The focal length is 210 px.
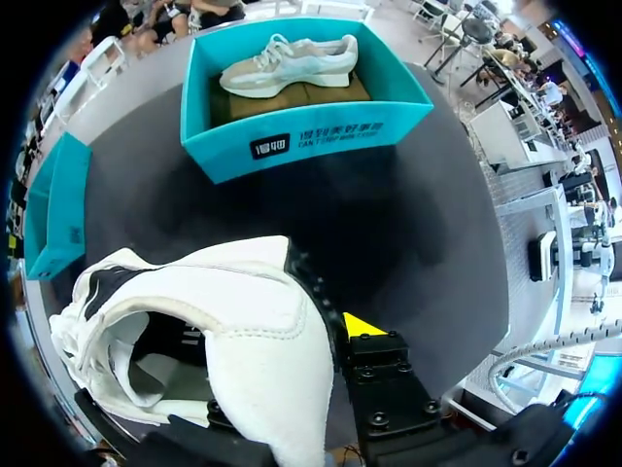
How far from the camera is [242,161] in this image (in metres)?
0.272

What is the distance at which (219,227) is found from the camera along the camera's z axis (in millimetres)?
305

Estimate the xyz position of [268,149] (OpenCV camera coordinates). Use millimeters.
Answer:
(-80, -129, 265)

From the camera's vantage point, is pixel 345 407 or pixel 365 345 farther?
pixel 345 407

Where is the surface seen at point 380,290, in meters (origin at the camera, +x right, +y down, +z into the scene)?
(0.100, 0.091, 0.351)

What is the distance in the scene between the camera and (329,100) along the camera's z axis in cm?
35.9

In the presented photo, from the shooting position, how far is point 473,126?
1.542 m

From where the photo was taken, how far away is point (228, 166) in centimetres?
26.9

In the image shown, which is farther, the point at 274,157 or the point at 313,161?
the point at 313,161

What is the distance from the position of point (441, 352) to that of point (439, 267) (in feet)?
0.691

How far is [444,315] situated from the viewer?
0.377 m

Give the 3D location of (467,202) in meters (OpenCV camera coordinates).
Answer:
(0.362, -0.092, 0.419)

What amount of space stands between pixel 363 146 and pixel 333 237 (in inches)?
7.34

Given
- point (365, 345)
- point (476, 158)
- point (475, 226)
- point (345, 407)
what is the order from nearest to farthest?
point (365, 345), point (345, 407), point (475, 226), point (476, 158)

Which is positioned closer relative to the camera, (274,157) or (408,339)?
(274,157)

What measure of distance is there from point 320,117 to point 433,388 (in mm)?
617

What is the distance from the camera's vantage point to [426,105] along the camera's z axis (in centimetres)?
24.7

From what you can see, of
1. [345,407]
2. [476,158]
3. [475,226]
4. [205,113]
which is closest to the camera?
[205,113]

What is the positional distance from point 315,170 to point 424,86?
488mm

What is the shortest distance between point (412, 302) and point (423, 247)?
0.110m

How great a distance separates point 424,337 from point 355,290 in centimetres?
20.1

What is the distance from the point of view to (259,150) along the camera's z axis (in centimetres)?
25.9

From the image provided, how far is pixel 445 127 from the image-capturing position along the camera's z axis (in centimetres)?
43.3
